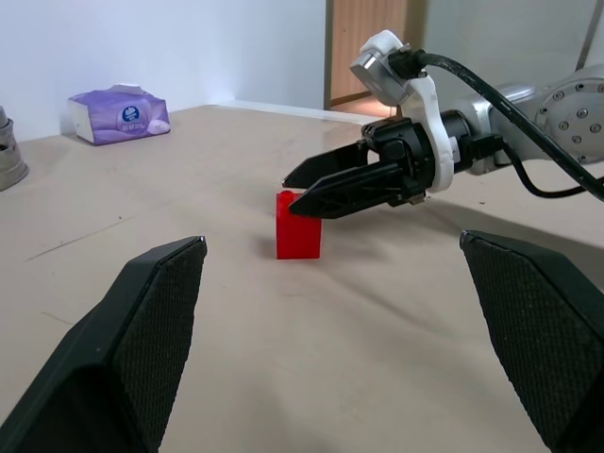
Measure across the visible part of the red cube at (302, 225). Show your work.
True size ≈ 3.2 cm
Endpoints: (276, 225), (322, 225)
Size in pixels = 322 - 276 = 46 px
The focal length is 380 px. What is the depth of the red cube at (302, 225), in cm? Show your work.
Distance from the camera = focal length * true size / size in pixels = 380 * 3.2 / 46 = 26.4 cm
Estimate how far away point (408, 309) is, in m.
0.217
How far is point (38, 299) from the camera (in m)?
0.229
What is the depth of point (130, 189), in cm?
39.4
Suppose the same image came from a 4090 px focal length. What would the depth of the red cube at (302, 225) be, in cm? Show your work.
Distance from the camera = focal length * true size / size in pixels = 4090 * 3.2 / 46 = 284.5 cm
